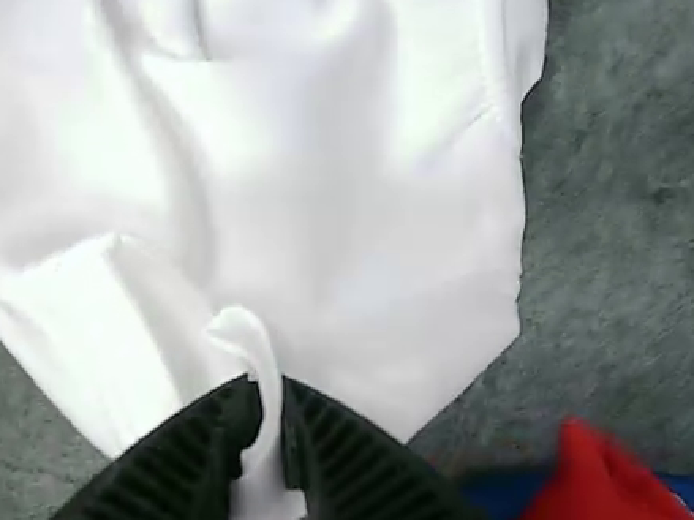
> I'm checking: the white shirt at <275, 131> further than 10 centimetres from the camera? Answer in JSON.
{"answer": true}
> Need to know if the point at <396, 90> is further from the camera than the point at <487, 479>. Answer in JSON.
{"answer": false}
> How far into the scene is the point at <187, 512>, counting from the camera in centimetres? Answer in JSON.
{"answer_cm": 9.3}
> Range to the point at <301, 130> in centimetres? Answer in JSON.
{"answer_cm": 20.0}
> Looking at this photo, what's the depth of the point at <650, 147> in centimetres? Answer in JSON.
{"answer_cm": 22.3}
